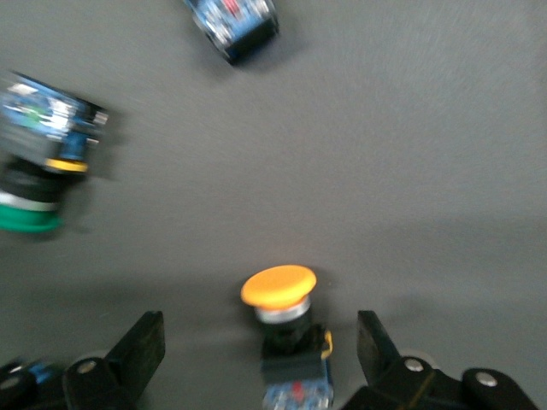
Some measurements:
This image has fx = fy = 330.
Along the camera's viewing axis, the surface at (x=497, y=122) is 6.9 in out.
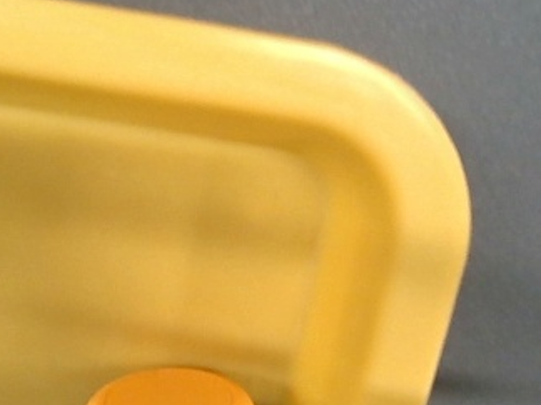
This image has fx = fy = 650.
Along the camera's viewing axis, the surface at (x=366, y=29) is 5.9 in out.
